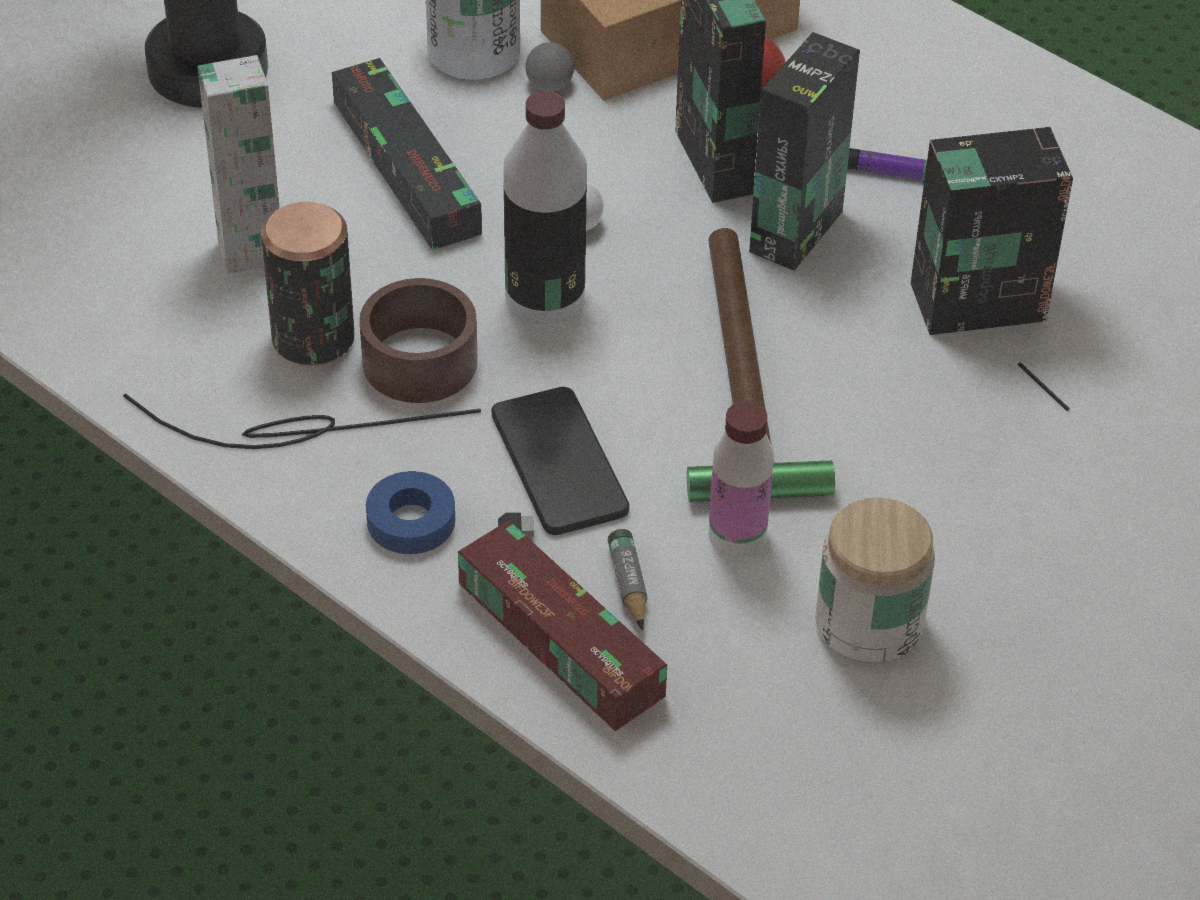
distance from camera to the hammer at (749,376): 2.14 m
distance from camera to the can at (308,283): 2.11 m
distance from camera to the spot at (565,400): 2.15 m
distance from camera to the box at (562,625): 1.95 m
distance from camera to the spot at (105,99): 2.40 m
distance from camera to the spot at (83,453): 3.06 m
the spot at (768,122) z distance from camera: 2.17 m
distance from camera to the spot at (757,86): 2.24 m
